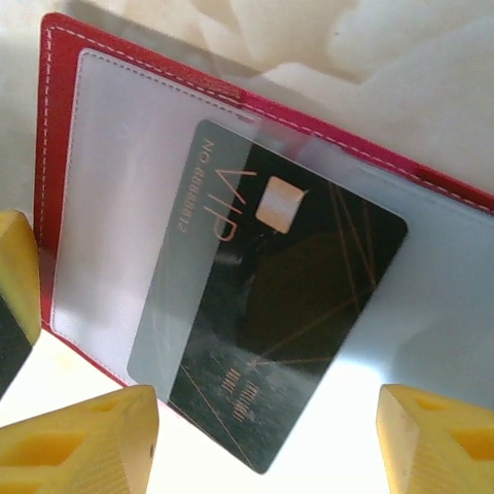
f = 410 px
1. Say left or right: where is the gripper relative to the card holder at (57, 124) in the picture?
right
2. In image coordinates, is the card holder at (57, 124) located right or left of the black credit card at (275, 309)?
left
3. In the image, which vertical direction moves the gripper toward the black credit card at (275, 309)?
up
4. From the black credit card at (275, 309), is the card holder at (57, 124) down or up in the frame?
up
5. Does a forward translation of 8 centimetres carry the gripper's fingertips past the point level with the card holder at (57, 124)? Reply YES or NO.
YES
